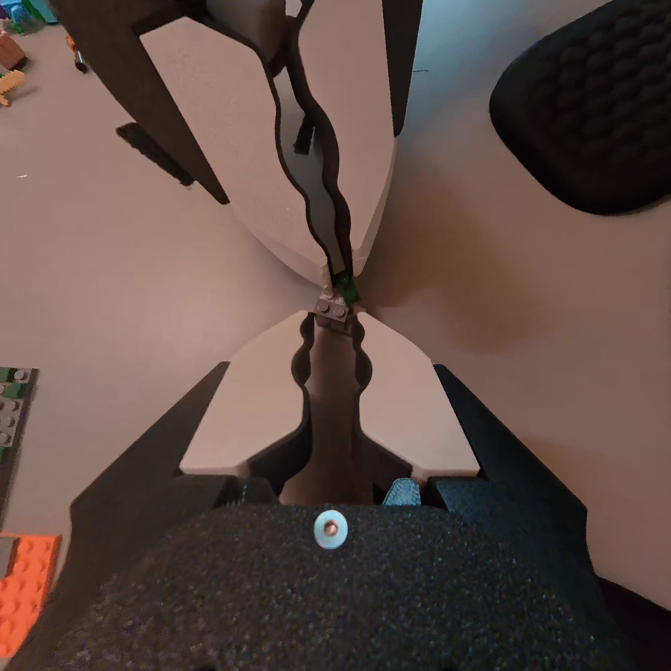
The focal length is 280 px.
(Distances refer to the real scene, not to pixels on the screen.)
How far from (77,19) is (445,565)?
13.5 cm

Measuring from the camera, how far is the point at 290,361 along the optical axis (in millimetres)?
93

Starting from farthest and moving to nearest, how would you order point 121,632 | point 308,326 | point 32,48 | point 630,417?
point 32,48
point 630,417
point 308,326
point 121,632

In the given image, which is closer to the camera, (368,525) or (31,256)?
(368,525)

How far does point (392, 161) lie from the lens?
10.3cm

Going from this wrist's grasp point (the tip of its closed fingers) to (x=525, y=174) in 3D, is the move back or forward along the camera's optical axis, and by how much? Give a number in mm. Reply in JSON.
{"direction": "forward", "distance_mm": 36}

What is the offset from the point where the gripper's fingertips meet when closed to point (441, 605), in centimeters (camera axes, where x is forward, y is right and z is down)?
(-10.3, 1.7, 4.9)

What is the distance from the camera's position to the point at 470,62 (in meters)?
0.20

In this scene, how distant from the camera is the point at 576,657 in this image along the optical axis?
37 millimetres

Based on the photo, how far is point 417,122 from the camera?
18.9 centimetres

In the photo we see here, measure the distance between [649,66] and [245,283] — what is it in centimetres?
27.8

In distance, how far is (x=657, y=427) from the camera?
147 mm

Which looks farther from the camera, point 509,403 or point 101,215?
point 101,215

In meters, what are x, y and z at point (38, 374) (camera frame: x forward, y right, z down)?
(0.155, -0.163, 0.021)

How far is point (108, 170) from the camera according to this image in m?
0.18

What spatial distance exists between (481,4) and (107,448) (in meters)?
0.39

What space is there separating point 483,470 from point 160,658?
6.3 centimetres

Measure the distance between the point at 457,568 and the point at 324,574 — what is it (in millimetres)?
21

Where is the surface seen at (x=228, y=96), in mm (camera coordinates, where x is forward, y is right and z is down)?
(79, -30, -67)

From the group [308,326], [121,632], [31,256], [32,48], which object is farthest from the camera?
[32,48]

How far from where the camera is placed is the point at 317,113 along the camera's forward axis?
0.09 m

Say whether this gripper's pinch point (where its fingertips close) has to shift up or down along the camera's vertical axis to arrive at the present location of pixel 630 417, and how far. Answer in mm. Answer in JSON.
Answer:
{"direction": "down", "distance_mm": 52}

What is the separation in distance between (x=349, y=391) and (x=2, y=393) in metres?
0.18

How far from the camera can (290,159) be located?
0.601 ft

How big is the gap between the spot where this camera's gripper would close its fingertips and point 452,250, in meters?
0.09

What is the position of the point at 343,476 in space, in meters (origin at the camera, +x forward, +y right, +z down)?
(0.144, 0.004, 0.072)
